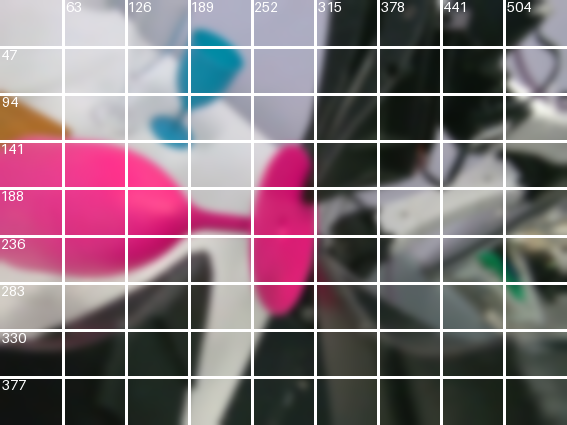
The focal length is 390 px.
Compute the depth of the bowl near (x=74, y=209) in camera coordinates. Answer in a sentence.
I'd say 0.153 m.
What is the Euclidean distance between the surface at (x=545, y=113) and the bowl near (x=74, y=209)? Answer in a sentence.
It comes to 0.415 m.
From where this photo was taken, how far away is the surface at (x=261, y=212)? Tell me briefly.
0.152 m or so.
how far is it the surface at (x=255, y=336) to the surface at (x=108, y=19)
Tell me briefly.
Around 0.649 m, point to point.
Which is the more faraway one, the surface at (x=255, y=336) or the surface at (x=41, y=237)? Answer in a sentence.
That's the surface at (x=255, y=336).
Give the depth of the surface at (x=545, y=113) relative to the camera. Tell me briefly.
Approximately 0.375 m.
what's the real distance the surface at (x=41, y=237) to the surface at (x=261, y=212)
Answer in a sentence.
That's roughly 0.094 m.
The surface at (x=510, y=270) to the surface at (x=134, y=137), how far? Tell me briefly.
Roughly 0.991 m.
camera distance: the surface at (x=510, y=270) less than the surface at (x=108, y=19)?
Nope.
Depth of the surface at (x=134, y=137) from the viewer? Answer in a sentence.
The surface at (x=134, y=137) sits about 0.574 m away.
